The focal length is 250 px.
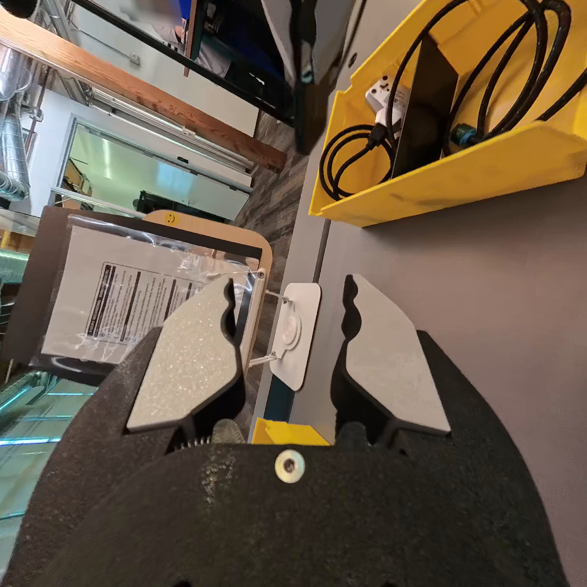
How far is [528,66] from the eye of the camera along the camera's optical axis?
25.5 cm

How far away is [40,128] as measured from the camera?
9.646 ft

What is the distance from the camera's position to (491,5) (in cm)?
25.4

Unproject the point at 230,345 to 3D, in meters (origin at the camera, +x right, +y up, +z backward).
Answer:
(-0.021, -0.017, -0.082)

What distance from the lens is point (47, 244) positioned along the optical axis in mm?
450

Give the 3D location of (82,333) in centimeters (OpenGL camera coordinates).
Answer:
(-33.6, -6.3, -39.2)

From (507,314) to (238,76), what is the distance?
3.25 meters

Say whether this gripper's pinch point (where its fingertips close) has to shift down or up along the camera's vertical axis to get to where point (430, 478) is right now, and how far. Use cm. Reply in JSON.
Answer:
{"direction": "down", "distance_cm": 4.5}

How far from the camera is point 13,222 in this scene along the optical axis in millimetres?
2494

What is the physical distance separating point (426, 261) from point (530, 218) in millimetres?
102

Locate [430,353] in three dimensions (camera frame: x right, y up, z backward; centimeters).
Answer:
(4.5, -2.0, -8.1)

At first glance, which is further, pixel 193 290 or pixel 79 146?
pixel 79 146

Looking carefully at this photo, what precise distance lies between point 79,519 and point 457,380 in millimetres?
92

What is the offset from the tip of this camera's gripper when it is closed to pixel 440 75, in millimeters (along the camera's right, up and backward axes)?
(185, 263, -163)

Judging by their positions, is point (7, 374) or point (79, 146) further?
point (7, 374)

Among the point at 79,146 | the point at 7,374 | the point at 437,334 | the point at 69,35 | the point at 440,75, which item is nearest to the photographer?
the point at 437,334

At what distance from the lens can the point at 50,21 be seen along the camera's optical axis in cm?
241.0

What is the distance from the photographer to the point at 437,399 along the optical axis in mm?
67

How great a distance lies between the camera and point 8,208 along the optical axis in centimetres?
270.0

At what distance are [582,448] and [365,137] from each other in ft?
1.37

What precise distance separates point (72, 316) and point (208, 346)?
445 mm

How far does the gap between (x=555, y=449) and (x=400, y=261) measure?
0.23 m

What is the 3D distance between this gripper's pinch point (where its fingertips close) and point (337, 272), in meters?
0.34

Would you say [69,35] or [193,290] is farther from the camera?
[69,35]

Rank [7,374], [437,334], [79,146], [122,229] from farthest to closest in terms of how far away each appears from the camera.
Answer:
[7,374] → [79,146] → [122,229] → [437,334]

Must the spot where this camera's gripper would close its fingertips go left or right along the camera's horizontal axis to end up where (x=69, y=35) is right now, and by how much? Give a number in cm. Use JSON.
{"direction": "left", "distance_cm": 247.9}

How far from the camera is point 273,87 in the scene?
2.17m
